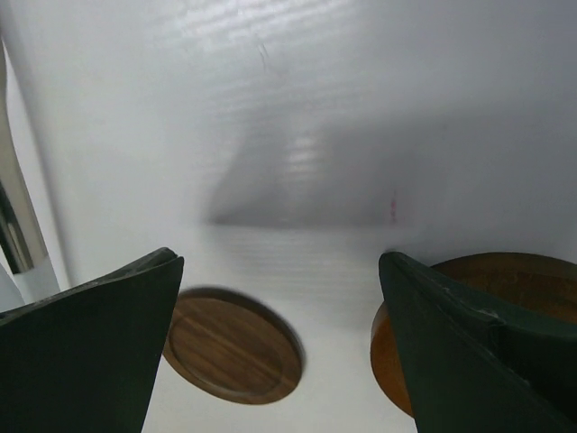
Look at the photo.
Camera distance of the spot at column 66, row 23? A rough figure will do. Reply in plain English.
Estimated at 135 millimetres.
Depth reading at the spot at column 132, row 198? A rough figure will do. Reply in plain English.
I'd estimate 169 millimetres.
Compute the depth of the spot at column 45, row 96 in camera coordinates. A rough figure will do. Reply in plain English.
Its depth is about 153 millimetres.
